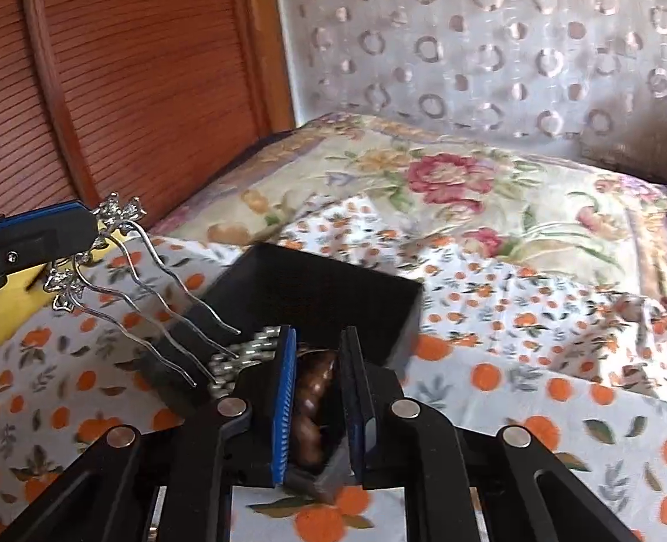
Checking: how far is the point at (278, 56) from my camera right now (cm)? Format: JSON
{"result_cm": 189.8}
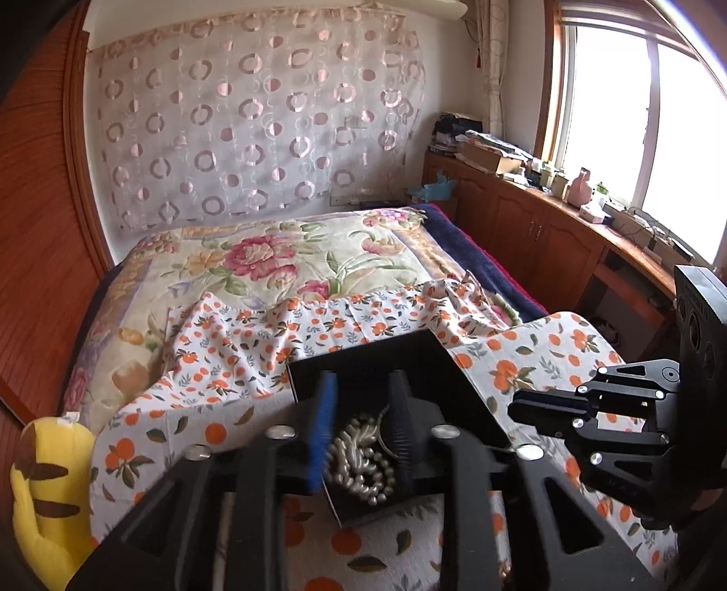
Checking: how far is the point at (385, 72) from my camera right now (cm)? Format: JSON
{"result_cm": 139.2}
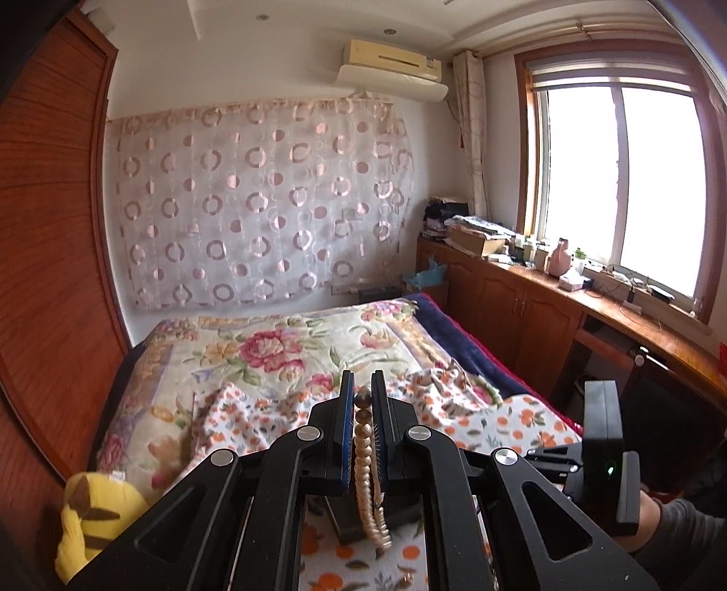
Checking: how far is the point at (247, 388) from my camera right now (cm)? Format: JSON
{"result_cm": 88.1}
